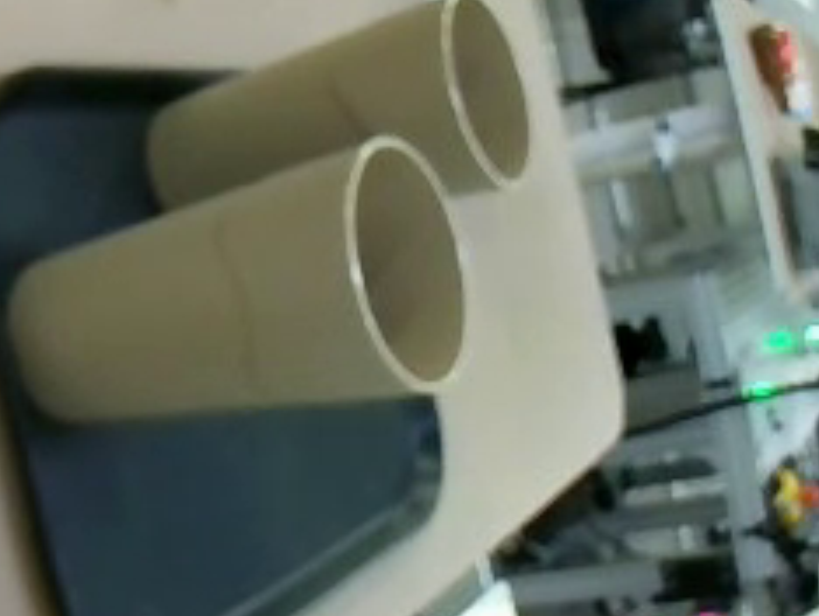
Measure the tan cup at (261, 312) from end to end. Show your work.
Physical size: about 16.9 cm
Opposite edges: (28, 390), (460, 246)
Apparent size = sqrt((460 - 28)^2 + (390 - 246)^2) = 455 px
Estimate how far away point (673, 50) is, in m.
3.408
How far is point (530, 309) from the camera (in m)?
0.954
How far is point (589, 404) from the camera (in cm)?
102.5
